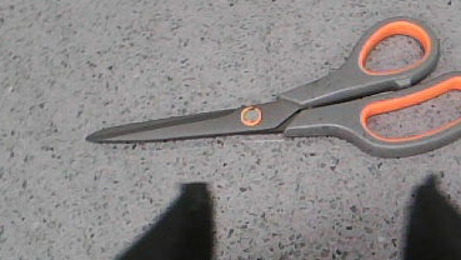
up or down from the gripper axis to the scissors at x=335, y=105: Down.
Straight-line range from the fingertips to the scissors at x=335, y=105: 196mm.
